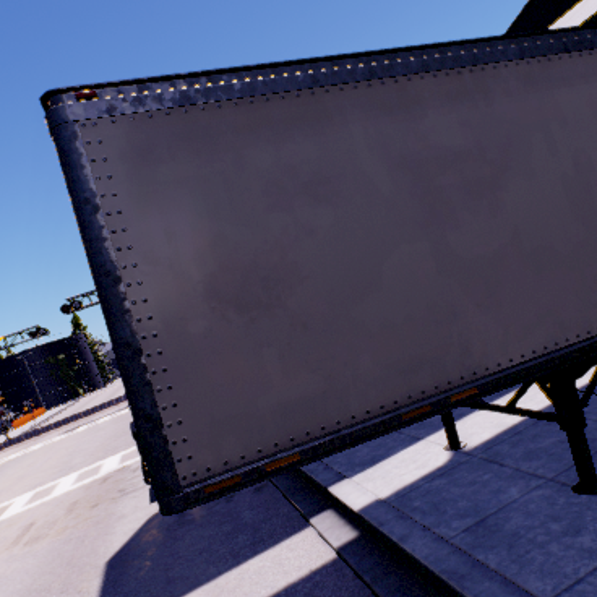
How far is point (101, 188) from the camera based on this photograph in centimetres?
348

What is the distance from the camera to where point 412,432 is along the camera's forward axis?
785 centimetres

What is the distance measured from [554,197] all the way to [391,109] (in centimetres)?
164

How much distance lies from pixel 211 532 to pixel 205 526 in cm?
40

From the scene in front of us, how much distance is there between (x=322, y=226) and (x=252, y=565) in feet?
14.7

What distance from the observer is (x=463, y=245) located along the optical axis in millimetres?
4158

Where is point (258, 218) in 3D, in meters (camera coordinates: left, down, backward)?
(0.28, -0.57, -3.73)

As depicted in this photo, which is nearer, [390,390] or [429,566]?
[390,390]

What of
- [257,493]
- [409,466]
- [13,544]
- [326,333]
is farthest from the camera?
[13,544]

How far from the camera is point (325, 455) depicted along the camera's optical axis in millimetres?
3673

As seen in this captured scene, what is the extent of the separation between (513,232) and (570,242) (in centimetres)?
59

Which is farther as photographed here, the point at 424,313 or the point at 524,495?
the point at 524,495

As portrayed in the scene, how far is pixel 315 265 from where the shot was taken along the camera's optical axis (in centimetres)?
381

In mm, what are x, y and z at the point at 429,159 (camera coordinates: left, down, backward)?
(-1053, -1109, -4155)

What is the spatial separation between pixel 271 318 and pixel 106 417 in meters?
34.6

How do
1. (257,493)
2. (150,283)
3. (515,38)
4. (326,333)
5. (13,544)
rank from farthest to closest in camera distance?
1. (13,544)
2. (257,493)
3. (515,38)
4. (326,333)
5. (150,283)

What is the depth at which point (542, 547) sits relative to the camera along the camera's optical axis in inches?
157

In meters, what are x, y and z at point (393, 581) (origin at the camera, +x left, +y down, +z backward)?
(-0.88, 2.59, -4.65)

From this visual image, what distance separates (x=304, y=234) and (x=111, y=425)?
27.8m

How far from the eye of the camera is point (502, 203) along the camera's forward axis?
4.30m

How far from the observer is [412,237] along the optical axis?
404 cm

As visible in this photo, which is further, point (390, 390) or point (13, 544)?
point (13, 544)

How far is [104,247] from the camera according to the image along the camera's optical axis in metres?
3.44
